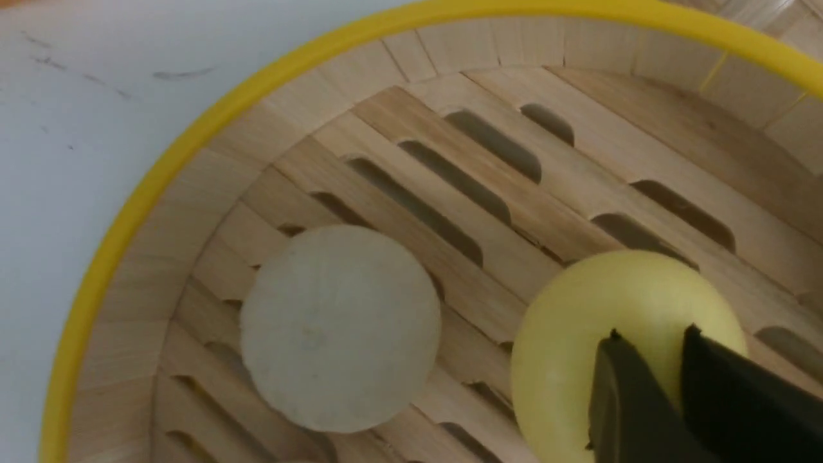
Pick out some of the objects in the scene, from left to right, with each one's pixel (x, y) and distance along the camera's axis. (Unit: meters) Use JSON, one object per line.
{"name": "white round dough wrapper", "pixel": [341, 326], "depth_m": 0.150}
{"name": "bamboo steamer basket", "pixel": [511, 145], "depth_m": 0.171}

